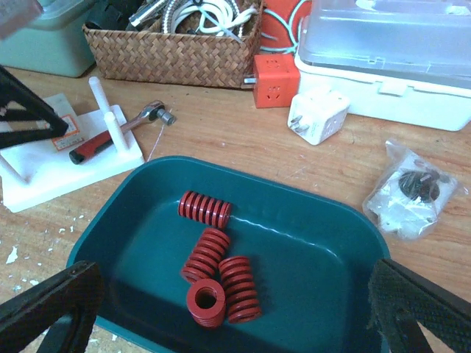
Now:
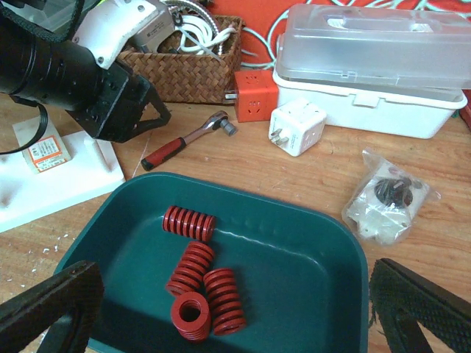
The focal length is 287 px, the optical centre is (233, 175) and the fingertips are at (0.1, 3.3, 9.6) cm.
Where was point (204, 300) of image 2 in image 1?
[220, 287]
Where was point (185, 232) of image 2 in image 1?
[201, 218]
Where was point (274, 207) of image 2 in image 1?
[292, 195]
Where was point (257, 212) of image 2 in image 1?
[275, 200]
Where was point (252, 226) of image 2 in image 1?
[270, 215]
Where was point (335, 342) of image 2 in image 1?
[353, 337]
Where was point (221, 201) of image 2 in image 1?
[238, 187]
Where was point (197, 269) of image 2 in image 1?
[213, 256]
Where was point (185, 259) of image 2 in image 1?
[201, 245]
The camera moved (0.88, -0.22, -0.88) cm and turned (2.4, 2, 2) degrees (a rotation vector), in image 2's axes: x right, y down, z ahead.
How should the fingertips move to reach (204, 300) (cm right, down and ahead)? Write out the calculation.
In image 1: (220, 287)
Lens distortion: small
Corrected for the turn = (220, 287) rotated by (-2.4, -2, -2) degrees = (214, 302)
Parallax in x = 214 − 204 = 10 px
Pixels from centre = 214 − 233 = -19 px
Depth = (focal length × move right − pixels from centre × move ahead) ÷ parallax = (287 × 0.88 − (-19) × (-0.88)) ÷ 10 = (252.56 − 16.72) ÷ 10 = 235.84 ÷ 10 = 23.6 cm
Right of the camera = (x − centre x) × depth ÷ focal length = (204 − 233) × 23.6 ÷ 287 = -2.4 cm
Down from the camera = (y − centre y) × depth ÷ focal length = (300 − 175) × 23.6 ÷ 287 = 10.3 cm
Offset = (right, down, depth) − fingertips = (-2.4, 10.3, 23.6) − (0.1, 3.3, 9.6) = (-2.5, 7.0, 14.0) cm
Between the fingers? no
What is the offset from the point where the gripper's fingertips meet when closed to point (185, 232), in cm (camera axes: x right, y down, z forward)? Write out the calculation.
In image 1: (201, 218)
Lens distortion: small
Corrected for the turn = (201, 218) rotated by (-2.4, -2, -2) degrees = (192, 232)
Parallax in x = 192 − 185 = 7 px, too small to triangulate
Estimated depth ≈ 30.2 cm
Right of the camera = (x − centre x) × depth ÷ focal length = (185 − 233) × 30.2 ÷ 287 = -5.1 cm
Down from the camera = (y − centre y) × depth ÷ focal length = (232 − 175) × 30.2 ÷ 287 = 6.0 cm
Offset = (right, down, depth) − fingertips = (-5.1, 6.0, 30.2) − (0.1, 3.3, 9.6) = (-5.2, 2.7, 20.6) cm
Between the fingers? no
